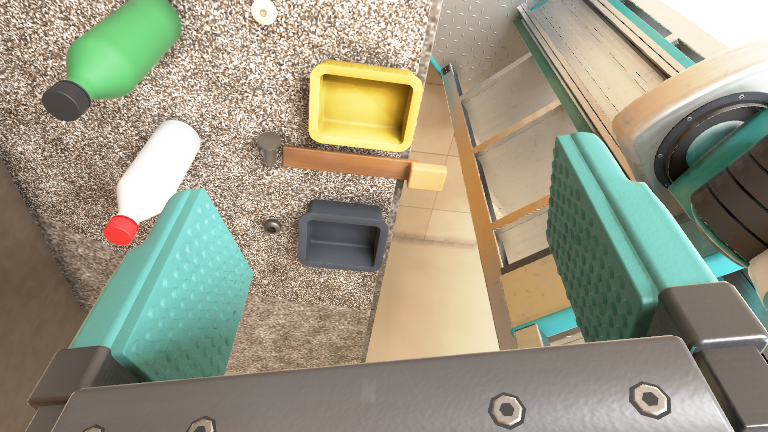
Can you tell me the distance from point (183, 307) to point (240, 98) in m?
0.602

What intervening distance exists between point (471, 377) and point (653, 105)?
527mm

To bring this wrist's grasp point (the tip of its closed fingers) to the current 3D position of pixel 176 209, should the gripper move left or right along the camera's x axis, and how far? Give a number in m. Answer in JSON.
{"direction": "left", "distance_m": 0.055}

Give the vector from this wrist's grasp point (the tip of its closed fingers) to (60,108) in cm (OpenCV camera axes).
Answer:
(-29.7, -9.8, 27.7)

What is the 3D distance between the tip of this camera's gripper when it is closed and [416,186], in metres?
0.600

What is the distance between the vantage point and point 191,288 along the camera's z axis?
112 mm

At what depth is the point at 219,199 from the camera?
30.86 inches

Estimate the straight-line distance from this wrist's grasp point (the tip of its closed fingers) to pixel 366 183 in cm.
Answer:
63.1

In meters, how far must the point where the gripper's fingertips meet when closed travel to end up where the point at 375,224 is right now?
0.617

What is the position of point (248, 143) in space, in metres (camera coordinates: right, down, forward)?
(-0.215, -0.115, 0.705)

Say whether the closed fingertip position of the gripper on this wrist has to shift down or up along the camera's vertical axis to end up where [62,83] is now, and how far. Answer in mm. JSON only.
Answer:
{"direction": "up", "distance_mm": 121}

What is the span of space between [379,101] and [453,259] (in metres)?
1.534

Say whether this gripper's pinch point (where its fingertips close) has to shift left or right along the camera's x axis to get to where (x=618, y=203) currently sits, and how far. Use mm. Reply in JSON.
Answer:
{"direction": "right", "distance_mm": 48}

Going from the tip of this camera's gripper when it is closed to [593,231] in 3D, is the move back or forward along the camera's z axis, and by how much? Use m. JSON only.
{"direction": "back", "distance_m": 0.038}

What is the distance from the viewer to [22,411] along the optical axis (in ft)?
2.707

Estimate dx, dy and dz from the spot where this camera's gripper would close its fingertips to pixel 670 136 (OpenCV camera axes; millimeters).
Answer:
(315, -87, 358)

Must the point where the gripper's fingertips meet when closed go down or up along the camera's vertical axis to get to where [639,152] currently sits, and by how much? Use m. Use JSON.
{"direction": "up", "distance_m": 0.071}

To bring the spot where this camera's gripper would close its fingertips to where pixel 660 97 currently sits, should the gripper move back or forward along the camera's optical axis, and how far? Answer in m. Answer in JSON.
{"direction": "forward", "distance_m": 0.353}

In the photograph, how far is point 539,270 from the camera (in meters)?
0.659

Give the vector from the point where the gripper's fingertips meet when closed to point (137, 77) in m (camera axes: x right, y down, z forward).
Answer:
(-0.265, -0.148, 0.347)
